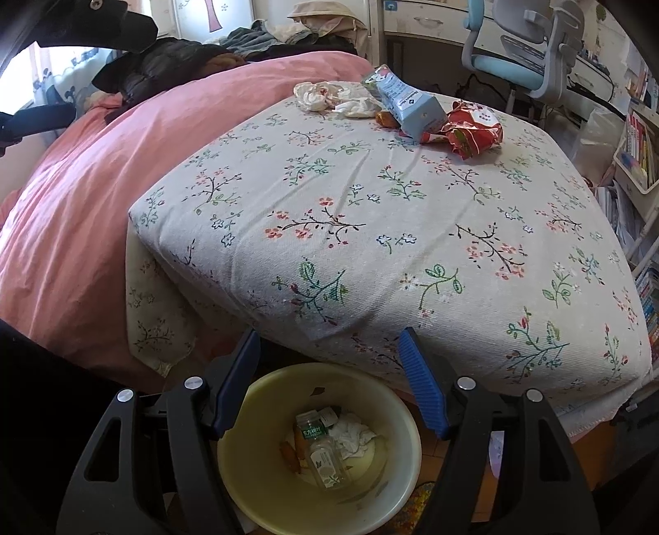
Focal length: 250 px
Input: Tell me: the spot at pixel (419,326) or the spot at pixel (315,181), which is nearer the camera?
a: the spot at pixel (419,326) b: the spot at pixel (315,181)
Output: a
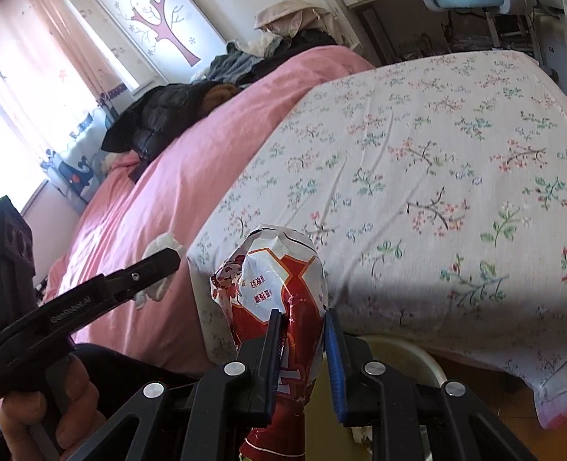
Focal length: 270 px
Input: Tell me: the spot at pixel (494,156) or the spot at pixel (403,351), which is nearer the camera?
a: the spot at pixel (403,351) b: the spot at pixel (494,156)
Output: b
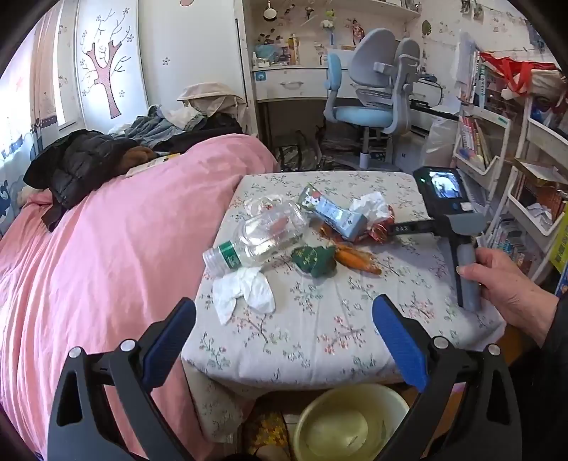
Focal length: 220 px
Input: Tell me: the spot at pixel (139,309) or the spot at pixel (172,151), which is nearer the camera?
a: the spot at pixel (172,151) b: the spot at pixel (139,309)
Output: b
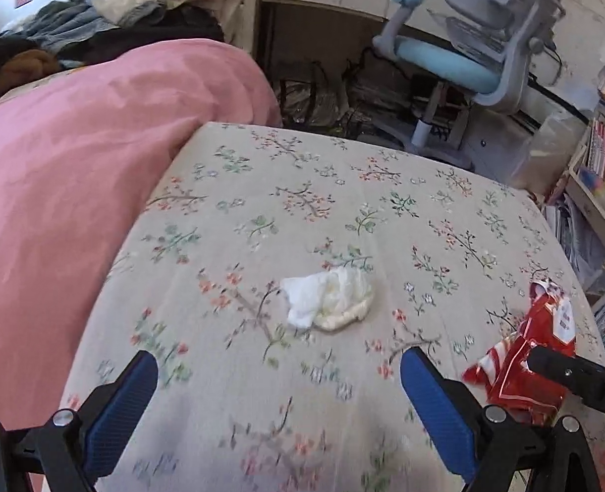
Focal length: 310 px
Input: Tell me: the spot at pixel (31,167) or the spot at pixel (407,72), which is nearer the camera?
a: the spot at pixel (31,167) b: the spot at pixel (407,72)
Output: a
